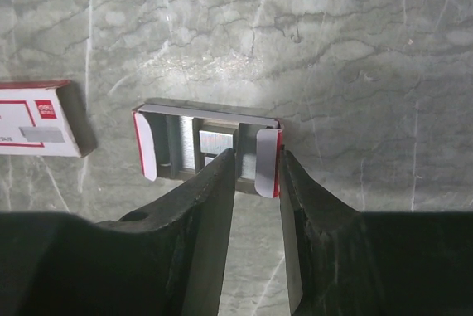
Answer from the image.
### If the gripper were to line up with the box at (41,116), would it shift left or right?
For the box at (41,116), it's left.

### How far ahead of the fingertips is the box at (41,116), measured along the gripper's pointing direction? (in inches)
It's 0.9 inches.

